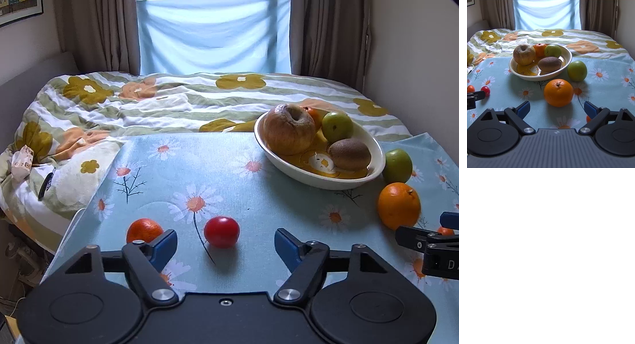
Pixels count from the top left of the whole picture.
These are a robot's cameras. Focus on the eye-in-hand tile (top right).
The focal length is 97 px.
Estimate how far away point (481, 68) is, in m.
0.334
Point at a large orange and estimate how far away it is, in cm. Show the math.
Position in the image: (558, 92)
Opposite edges: (544, 89), (573, 95)
Apparent size = √((573 - 544)² + (95 - 89)²) = 30 px
Physical size ≈ 6.0 cm
Distance from the camera = focal length · physical size / apparent size = 97 · 6.0 / 30 = 19.4 cm
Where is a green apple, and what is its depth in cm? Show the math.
Position in the image: (576, 70)
Opposite edges: (577, 60), (577, 81)
Apparent size = 81 - 60 = 21 px
Physical size ≈ 5.3 cm
Distance from the camera = focal length · physical size / apparent size = 97 · 5.3 / 21 = 24.5 cm
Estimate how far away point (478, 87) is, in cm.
25.3
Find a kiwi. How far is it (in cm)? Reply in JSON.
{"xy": [549, 64], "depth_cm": 25.8}
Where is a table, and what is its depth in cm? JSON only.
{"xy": [613, 90], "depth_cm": 22.6}
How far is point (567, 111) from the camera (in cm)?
19.4
